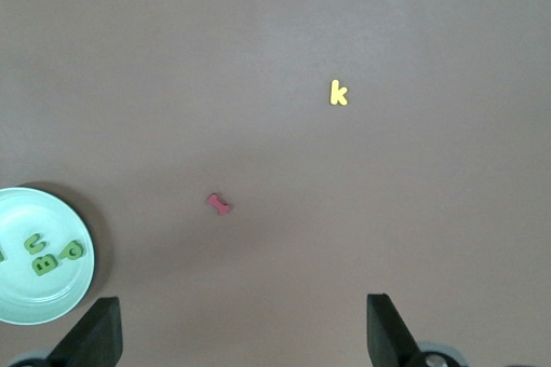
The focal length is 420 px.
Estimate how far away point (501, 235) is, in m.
0.607
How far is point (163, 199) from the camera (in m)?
0.594
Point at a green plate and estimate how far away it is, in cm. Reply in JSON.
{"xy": [22, 245], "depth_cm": 59.3}
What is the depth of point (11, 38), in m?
0.565
